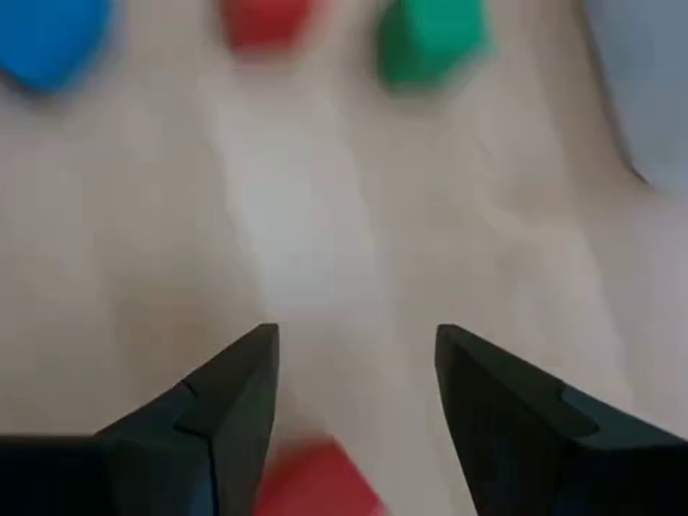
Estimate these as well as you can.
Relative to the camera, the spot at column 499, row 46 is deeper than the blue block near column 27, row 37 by 7.7 centimeters.
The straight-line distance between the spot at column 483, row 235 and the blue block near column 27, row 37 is 16.7 centimeters.
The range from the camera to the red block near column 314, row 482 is 13.8 centimeters.
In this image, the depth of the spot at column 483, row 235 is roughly 18.9 centimeters.
